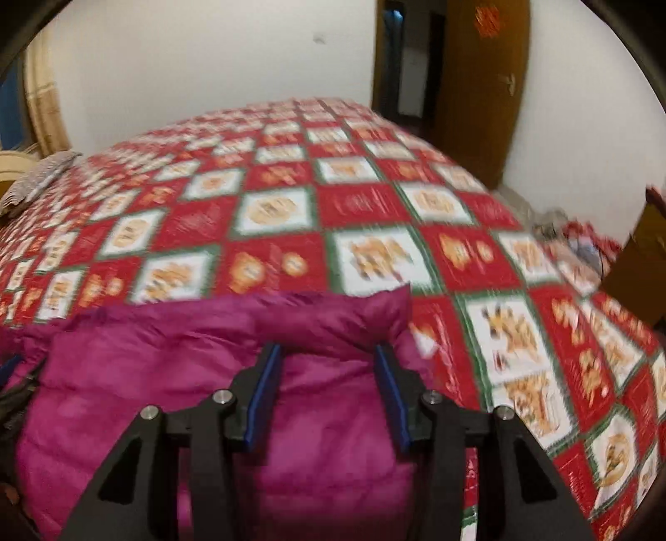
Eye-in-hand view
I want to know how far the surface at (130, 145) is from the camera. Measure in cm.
Relative to the camera, the surface at (130, 145) sits at a depth of 68.1 centimetres.
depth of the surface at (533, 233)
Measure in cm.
The estimated depth of the surface at (533, 233) from the camera is 117.0 centimetres.
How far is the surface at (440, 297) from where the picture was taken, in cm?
From the lens, the surface at (440, 297) is about 18.8 centimetres away.
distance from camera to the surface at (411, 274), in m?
The camera sees the surface at (411, 274) at a depth of 0.205 metres.
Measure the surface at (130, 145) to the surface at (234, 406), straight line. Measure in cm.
The real-world distance between the surface at (130, 145) and the surface at (234, 406) is approximately 113.2 centimetres.
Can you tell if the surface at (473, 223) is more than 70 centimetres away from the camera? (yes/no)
no
